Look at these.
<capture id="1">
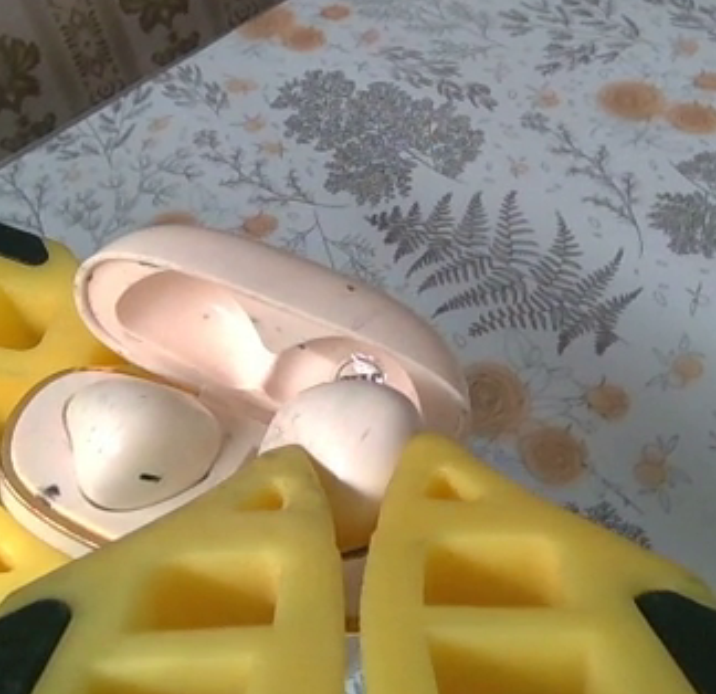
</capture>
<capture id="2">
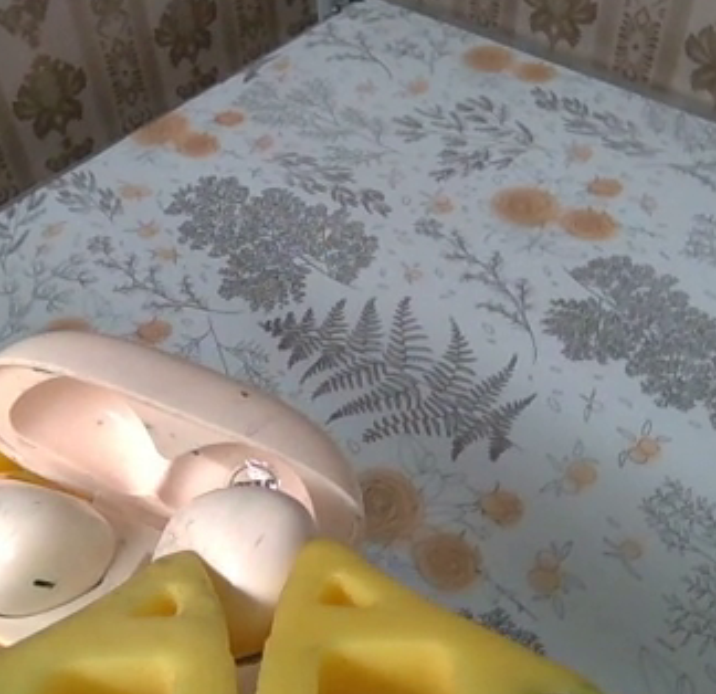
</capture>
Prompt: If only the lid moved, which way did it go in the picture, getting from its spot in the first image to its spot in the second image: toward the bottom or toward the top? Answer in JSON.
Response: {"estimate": "toward the bottom"}

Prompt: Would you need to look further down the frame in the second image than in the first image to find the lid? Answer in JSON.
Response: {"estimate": "yes"}

